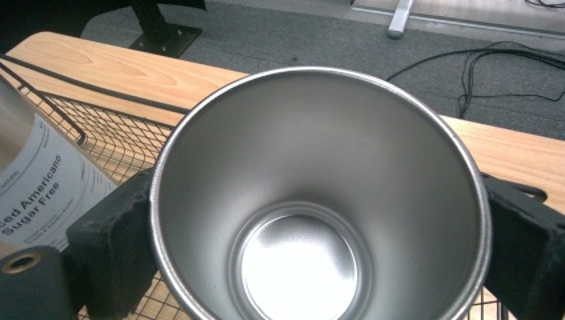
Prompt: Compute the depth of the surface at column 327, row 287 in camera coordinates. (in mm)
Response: 100mm.

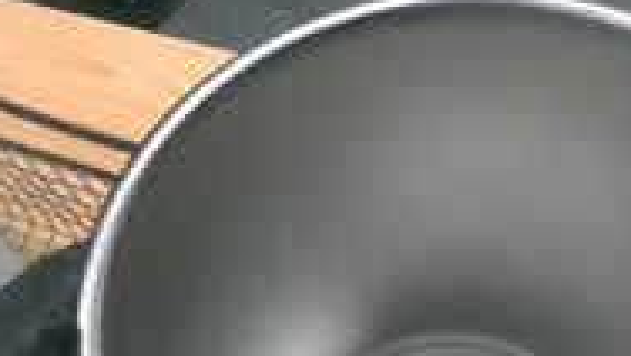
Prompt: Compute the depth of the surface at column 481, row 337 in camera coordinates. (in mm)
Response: 110mm.

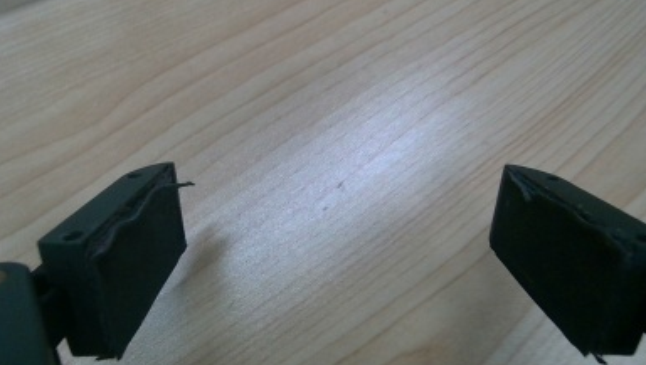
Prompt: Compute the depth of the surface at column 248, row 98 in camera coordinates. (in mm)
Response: 136mm.

